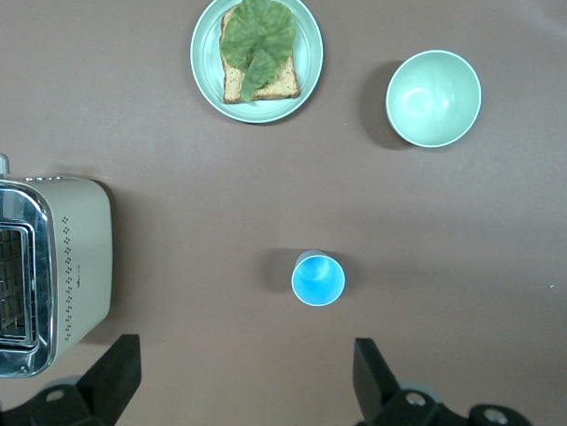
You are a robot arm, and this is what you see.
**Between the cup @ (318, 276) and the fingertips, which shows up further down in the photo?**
the fingertips

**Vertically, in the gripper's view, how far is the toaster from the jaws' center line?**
2.6 cm up

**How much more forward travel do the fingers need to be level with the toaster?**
27.2 cm

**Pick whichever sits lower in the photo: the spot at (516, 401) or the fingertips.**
the spot at (516, 401)

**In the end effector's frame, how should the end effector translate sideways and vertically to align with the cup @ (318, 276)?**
8.8 cm right, then 6.7 cm down

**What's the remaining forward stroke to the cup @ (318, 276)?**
42.4 cm

